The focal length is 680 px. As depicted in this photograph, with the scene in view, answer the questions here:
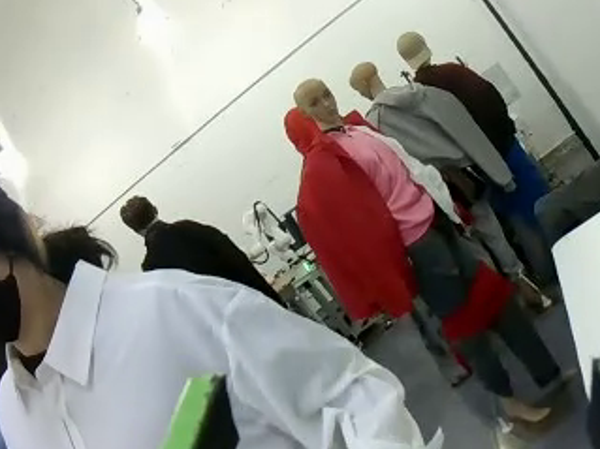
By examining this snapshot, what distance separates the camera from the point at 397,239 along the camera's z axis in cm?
241.1

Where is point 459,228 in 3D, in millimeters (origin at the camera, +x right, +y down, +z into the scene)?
(609, 17, 2541)

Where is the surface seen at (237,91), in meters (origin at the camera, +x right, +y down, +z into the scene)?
(-0.526, -1.098, 5.538)

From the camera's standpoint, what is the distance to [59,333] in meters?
0.864

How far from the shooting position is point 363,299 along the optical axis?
2422 millimetres

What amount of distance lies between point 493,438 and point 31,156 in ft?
16.512

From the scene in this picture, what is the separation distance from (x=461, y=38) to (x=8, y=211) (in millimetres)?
4722

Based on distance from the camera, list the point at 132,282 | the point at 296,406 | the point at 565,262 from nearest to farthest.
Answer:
the point at 296,406
the point at 132,282
the point at 565,262

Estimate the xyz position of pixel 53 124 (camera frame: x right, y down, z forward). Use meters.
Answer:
(-2.280, -0.882, 5.925)

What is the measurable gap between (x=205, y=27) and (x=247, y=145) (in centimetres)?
105.5

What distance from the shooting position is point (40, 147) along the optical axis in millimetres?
6006

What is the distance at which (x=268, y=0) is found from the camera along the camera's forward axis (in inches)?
209.89

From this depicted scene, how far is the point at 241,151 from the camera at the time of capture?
5632 mm

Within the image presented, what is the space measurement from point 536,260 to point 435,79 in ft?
3.532

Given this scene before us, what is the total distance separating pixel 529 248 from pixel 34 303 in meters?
2.930

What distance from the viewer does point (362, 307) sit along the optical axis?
7.988 ft

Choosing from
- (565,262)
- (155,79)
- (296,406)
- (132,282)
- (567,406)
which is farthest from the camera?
(155,79)

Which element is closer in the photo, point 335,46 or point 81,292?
point 81,292

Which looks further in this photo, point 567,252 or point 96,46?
point 96,46

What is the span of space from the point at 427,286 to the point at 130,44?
13.468 ft

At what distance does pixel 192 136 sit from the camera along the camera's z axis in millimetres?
5684

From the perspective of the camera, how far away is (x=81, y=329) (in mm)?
870

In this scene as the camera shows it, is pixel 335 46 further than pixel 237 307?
Yes
